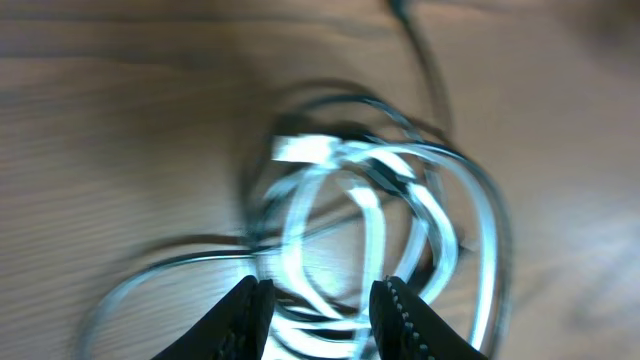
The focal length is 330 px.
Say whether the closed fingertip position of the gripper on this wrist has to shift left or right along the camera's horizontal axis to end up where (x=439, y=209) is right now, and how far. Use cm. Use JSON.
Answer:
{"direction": "right", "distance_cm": 7.3}

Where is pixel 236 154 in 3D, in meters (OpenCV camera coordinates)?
(-0.043, -0.013, 0.163)

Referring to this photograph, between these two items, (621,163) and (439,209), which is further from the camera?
(621,163)

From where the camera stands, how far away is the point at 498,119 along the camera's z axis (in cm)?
20.5

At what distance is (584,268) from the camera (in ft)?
0.784

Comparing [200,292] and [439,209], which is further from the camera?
[439,209]

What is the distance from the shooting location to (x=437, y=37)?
0.617 feet

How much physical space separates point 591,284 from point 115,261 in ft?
1.039

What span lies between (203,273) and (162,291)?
0.021 metres

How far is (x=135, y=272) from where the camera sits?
15.5cm

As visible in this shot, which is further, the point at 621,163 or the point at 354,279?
the point at 621,163

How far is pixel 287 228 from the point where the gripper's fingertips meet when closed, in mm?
81

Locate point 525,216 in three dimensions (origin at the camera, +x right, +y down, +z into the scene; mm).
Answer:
(138, 25, 219)

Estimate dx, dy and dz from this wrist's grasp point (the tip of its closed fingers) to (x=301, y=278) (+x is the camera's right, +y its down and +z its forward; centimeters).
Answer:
(-1.1, 2.0, 8.3)

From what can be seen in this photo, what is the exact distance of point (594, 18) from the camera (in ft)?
0.721

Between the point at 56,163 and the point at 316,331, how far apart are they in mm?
153

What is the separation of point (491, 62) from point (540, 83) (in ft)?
0.137

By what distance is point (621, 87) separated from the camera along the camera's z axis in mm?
233

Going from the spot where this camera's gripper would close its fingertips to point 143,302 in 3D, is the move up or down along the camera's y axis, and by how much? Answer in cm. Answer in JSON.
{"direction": "down", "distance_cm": 2.6}

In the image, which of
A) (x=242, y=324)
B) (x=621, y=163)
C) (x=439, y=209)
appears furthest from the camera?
(x=621, y=163)

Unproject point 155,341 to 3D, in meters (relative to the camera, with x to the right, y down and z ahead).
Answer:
(-0.083, 0.080, 0.160)

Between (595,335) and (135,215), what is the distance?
331mm

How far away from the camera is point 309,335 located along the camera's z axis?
183 millimetres

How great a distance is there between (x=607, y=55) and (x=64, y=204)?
341mm

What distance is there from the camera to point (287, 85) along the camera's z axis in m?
0.167

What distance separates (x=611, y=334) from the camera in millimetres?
254

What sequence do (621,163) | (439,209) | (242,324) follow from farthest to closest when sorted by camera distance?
(621,163), (439,209), (242,324)
